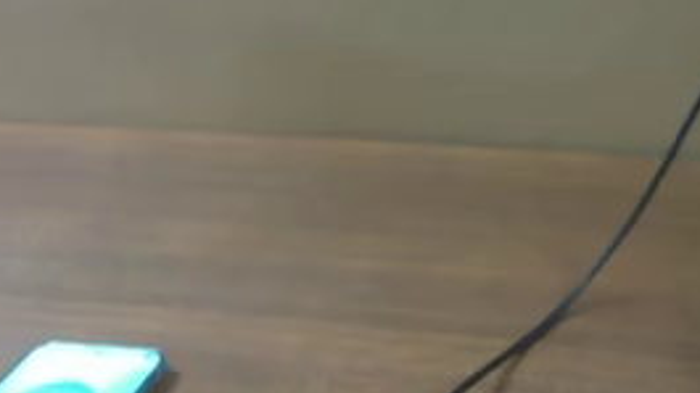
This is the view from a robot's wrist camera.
> the depth at the point at <508, 146>? Round it. Reply in plain English.
Maybe 65 cm.
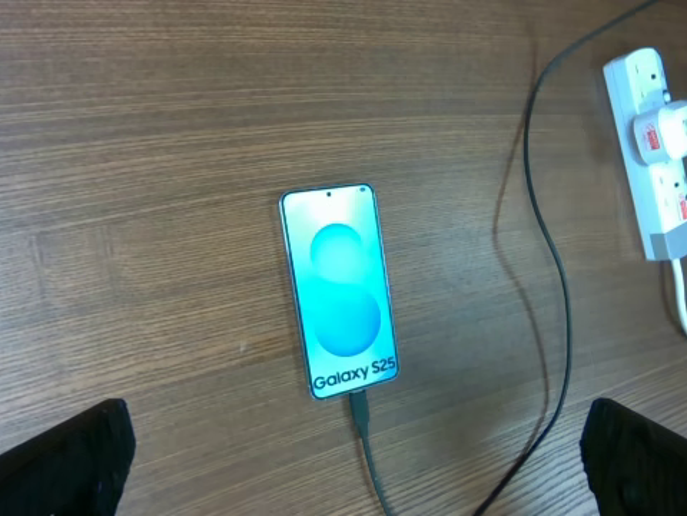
> the depth at the point at <299, 475>? Round it. Reply in plain English.
Maybe 33 cm.
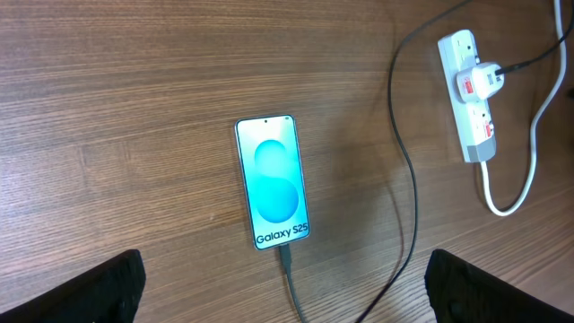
> the depth at the point at <140, 225>? Round it. Reply in plain English.
Maybe 28 cm.
